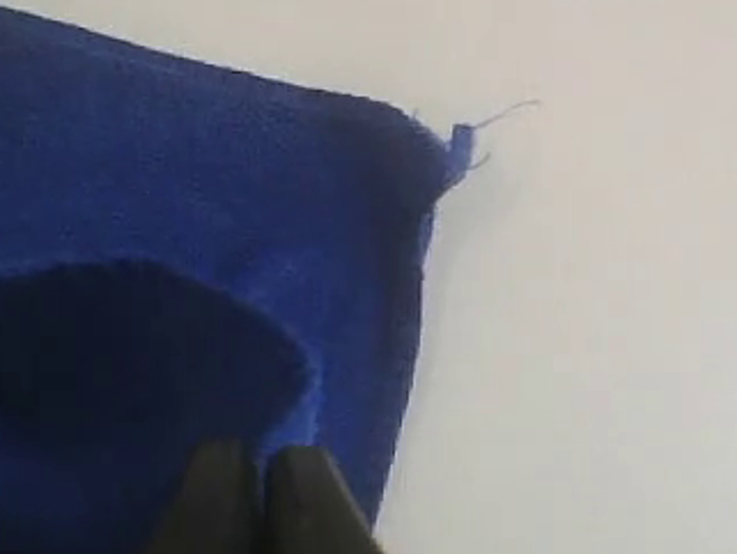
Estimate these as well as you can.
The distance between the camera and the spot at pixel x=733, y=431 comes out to 30 centimeters.
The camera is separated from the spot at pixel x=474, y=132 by 32 centimeters.
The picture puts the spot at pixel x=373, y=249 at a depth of 30 centimeters.
